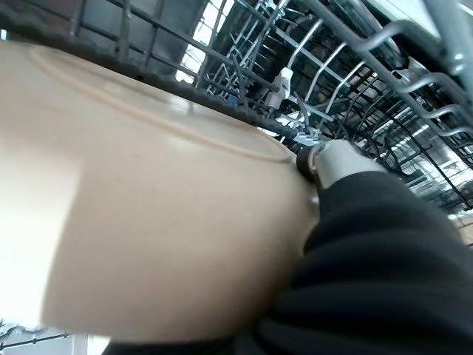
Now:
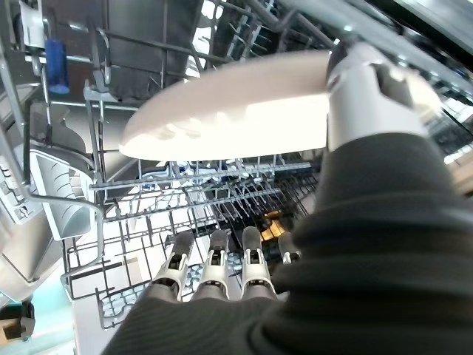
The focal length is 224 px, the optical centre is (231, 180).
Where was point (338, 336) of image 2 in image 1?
on the gripper
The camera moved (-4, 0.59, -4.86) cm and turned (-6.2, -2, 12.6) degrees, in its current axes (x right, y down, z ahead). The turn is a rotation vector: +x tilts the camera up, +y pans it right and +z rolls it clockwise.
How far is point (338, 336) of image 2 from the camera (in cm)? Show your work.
Same point in image 1: it moves with the camera, so can't triangulate
Depth: about 4.8 cm
